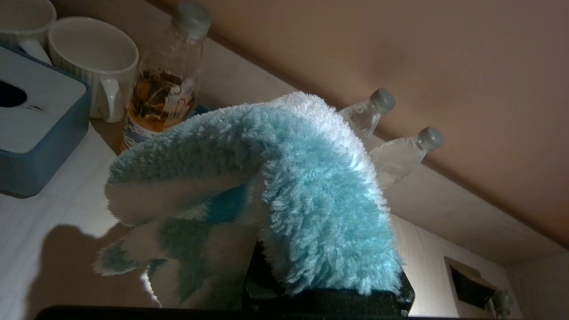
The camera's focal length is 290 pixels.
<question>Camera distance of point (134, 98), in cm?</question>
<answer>30.9 cm.</answer>
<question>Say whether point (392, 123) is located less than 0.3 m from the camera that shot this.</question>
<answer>No.</answer>
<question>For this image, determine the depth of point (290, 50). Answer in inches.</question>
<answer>15.7 in.</answer>
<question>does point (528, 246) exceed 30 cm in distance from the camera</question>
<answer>Yes.</answer>
